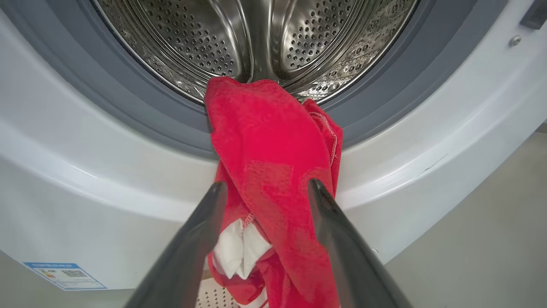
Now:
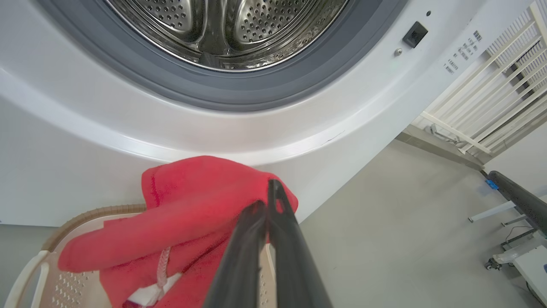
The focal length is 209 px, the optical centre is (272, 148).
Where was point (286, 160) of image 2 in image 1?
[374, 201]
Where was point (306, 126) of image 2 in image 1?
[393, 158]
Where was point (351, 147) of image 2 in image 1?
[459, 170]
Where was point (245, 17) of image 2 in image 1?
[289, 45]
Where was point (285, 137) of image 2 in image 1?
[367, 175]
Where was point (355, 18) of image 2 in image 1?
[444, 13]
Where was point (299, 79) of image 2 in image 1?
[378, 109]
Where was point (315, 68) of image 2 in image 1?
[397, 90]
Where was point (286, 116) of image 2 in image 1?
[365, 153]
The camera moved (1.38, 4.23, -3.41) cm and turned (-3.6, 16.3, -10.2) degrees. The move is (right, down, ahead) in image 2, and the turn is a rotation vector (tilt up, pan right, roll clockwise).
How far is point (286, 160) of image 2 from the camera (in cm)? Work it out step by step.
Same point in image 1: (374, 201)
Lens distortion: small
With the camera's turn undone = (374, 201) rotated by (3.6, -16.3, 10.2) degrees = (299, 194)
Parallax in y = 194 - 160 = 34 px
Pixels from centre = 194 - 148 = 46 px
Depth = (focal length * move down - pixels from centre * move ahead) / parallax = (209 * 4.23 - 46 * (-3.41)) / 34 = (884.07 - (-156.86)) / 34 = 1040.93 / 34 = 30.6 cm
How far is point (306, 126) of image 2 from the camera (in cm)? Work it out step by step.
Same point in image 1: (393, 158)
Lens distortion: small
With the camera's turn undone = (393, 158) rotated by (3.6, -16.3, 10.2) degrees = (321, 158)
Parallax in y = 158 - 126 = 32 px
Pixels from centre = 158 - 148 = 10 px
Depth = (focal length * move down - pixels from centre * move ahead) / parallax = (209 * 4.23 - 10 * (-3.41)) / 32 = (884.07 - (-34.1)) / 32 = 918.17 / 32 = 28.7 cm
